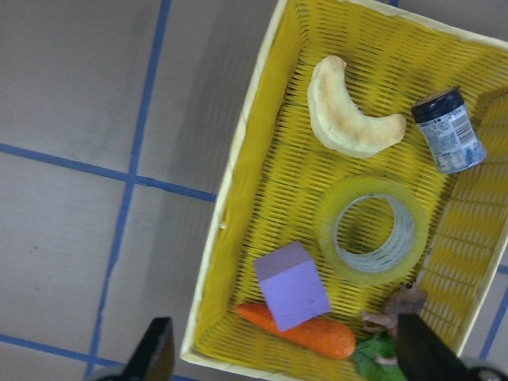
**Question:** What's the remaining forward stroke to the tape at pixel x=386, y=263? [centimetres] Tell me briefly.
**Answer:** Roughly 22.4 cm ahead of the tips.

**Question:** Is the tape at pixel x=386, y=263 on the left or right of the gripper as seen in the photo? Tell me briefly.
**Answer:** It's right for the tape at pixel x=386, y=263.

